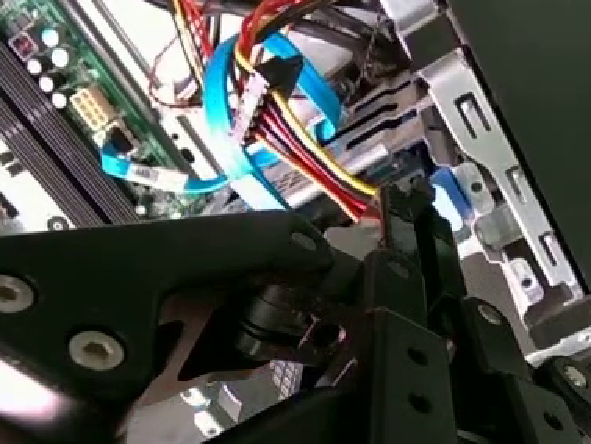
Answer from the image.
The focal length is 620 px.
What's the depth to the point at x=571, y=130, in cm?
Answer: That's 15.3 centimeters.
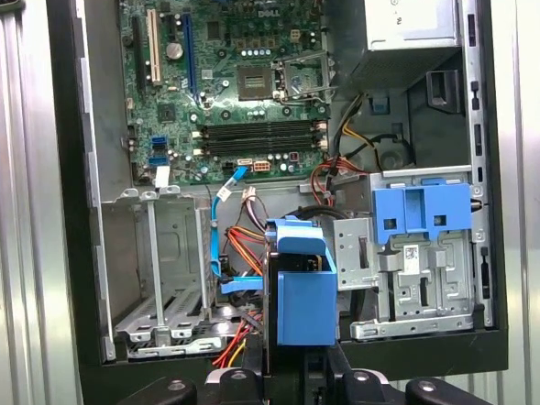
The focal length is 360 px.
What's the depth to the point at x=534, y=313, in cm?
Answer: That's 48.1 centimeters.
